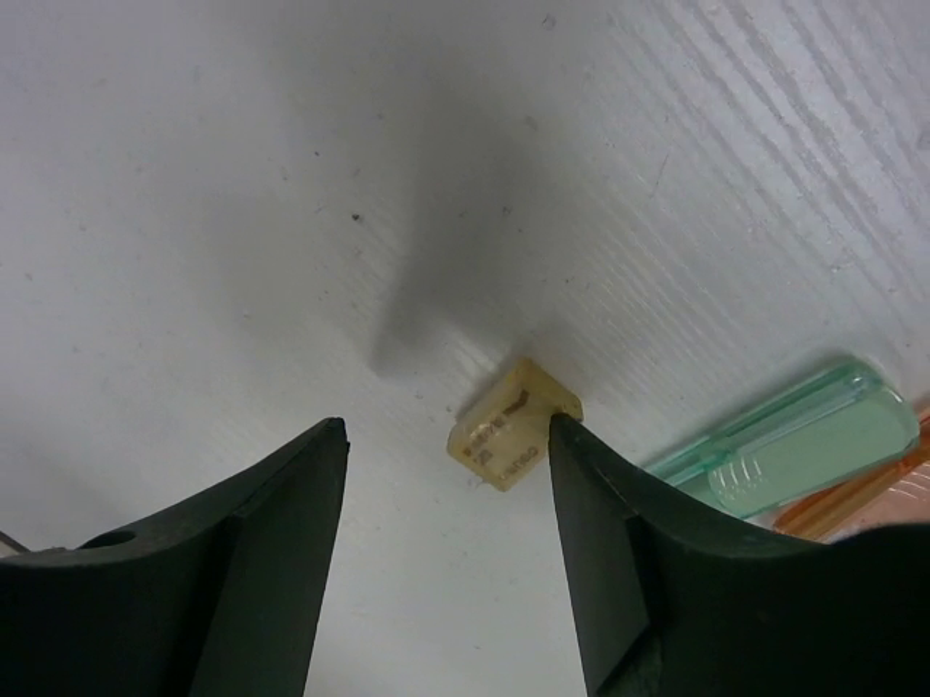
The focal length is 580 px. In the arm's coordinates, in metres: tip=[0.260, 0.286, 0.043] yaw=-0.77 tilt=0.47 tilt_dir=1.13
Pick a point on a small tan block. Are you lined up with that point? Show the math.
Small tan block: at (512, 424)
Where the gripper would land: (460, 392)
Offset right in the picture ≈ 0.016 m
Offset up in the picture ≈ -0.001 m
Picture right, in the arm's axes = (cos(yaw), sin(yaw)) = (cos(-0.77), sin(-0.77)) = (0.718, -0.696)
Picture up, in the arm's axes = (-sin(yaw), cos(yaw)) = (0.696, 0.718)
Move = offset right · picture right + offset up · picture up = 0.016 · (0.718, -0.696) + (-0.001) · (0.696, 0.718) = (0.011, -0.012) m
Target = tip + move = (0.260, 0.286) + (0.011, -0.012) = (0.271, 0.274) m
Length of the move = √(0.011² + (-0.012)²) = 0.016 m
Lined up (within 0.02 m)? 0.016 < 0.02, so yes
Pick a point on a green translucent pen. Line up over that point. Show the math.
Green translucent pen: at (792, 436)
Where the gripper would land: (460, 392)
Offset right in the picture ≈ 0.086 m
Offset up in the picture ≈ 0.001 m
Picture right, in the arm's axes = (cos(yaw), sin(yaw)) = (cos(-0.77), sin(-0.77)) = (0.718, -0.696)
Picture up, in the arm's axes = (-sin(yaw), cos(yaw)) = (0.696, 0.718)
Move = offset right · picture right + offset up · picture up = 0.086 · (0.718, -0.696) + 0.001 · (0.696, 0.718) = (0.062, -0.059) m
Target = tip + move = (0.260, 0.286) + (0.062, -0.059) = (0.322, 0.227) m
Length of the move = √(0.062² + (-0.059)²) = 0.086 m
Lined up before moving (within 0.02 m)? 0.086 ≥ 0.02, so no
